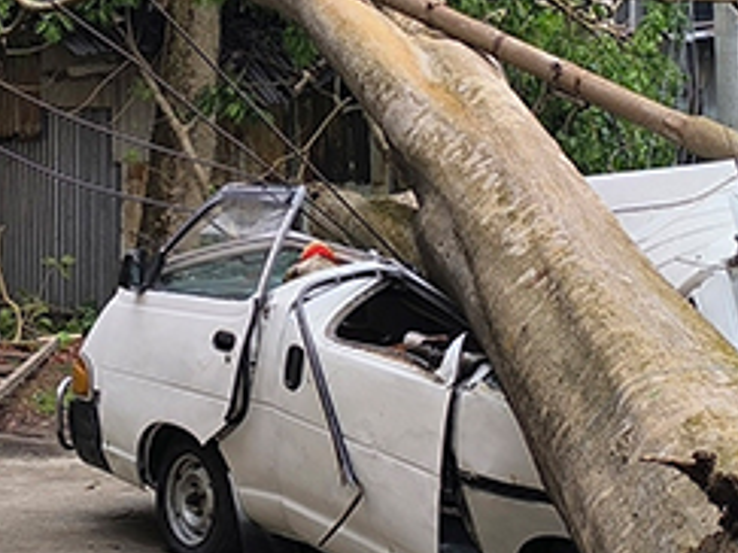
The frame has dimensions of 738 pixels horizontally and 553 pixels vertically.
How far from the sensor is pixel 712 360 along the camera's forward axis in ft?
17.1

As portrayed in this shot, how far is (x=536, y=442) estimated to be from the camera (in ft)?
18.1

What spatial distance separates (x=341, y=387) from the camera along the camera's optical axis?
7.18 m

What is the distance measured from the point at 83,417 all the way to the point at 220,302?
4.38 ft

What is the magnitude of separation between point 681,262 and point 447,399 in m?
0.95

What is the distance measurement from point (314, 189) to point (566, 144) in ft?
17.6

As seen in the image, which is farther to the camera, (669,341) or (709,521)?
(669,341)

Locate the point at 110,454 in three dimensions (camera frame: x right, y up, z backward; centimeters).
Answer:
(-129, -89, -901)

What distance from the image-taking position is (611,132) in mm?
14374

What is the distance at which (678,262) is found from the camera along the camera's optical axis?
6471 mm

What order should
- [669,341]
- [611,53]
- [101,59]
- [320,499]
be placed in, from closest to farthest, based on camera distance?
[669,341] → [320,499] → [611,53] → [101,59]

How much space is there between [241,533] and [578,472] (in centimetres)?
333

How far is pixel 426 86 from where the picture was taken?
7.85 m

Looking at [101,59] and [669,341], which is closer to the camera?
[669,341]

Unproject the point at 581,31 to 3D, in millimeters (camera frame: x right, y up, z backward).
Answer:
(1631, 1891, -14179)

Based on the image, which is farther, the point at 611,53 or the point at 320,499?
the point at 611,53

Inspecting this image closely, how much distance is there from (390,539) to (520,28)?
314 inches

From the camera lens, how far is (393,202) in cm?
930

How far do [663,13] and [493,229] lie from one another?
8832 mm

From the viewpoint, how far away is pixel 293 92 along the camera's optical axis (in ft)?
53.4

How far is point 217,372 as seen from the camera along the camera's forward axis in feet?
26.5

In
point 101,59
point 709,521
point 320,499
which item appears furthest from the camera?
point 101,59

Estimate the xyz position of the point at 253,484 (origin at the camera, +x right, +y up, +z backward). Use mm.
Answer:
(-505, -906, -7899)
